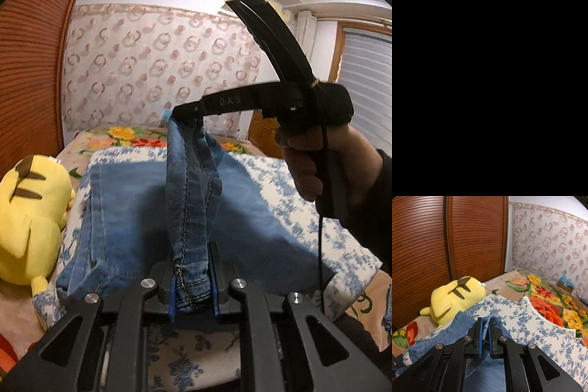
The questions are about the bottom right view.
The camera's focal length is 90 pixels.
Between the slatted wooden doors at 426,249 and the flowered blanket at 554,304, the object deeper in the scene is the flowered blanket.
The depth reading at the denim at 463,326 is 22.7 centimeters.
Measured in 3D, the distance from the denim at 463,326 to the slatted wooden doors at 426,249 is 59.9 centimeters.
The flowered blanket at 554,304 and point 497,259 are 82.9 centimeters apart.
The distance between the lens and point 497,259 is 107.4 centimeters.
